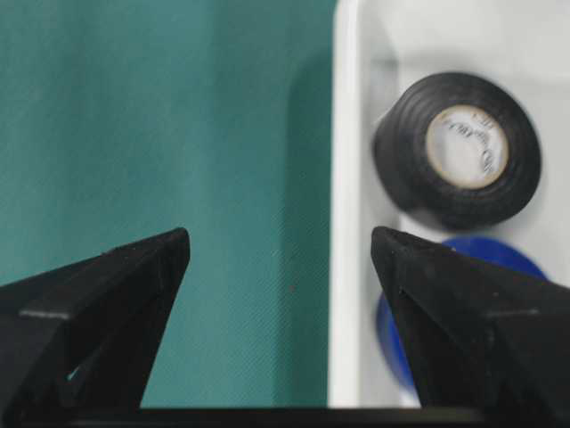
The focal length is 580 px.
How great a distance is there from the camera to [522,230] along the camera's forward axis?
0.266 meters

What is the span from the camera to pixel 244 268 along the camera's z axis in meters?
0.239

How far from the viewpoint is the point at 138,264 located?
119 mm

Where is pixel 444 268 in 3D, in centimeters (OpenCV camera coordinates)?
(3.1, 0.9, 11.1)

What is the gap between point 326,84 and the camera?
0.263 meters

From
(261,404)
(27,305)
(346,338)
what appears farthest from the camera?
(261,404)

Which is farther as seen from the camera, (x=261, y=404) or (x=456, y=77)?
(x=456, y=77)

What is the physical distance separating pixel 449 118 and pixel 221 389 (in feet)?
0.501

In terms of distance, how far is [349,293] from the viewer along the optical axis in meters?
0.199

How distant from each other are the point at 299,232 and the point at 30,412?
173mm

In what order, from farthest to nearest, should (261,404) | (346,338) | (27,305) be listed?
(261,404), (346,338), (27,305)

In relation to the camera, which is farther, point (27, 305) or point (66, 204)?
point (66, 204)

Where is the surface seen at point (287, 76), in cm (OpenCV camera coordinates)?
(0.3, -6.6, 26.1)

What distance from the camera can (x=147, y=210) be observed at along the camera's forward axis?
237mm

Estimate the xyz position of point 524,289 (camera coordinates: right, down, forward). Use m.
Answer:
(0.041, 0.011, 0.098)

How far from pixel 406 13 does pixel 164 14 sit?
0.106m

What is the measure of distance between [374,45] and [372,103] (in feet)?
0.086

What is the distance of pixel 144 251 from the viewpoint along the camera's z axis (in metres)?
0.128

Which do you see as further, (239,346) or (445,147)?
(445,147)

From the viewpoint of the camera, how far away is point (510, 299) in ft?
0.305

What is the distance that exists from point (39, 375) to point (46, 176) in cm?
16.8

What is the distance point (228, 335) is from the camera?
0.761ft

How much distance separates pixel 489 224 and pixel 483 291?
153mm
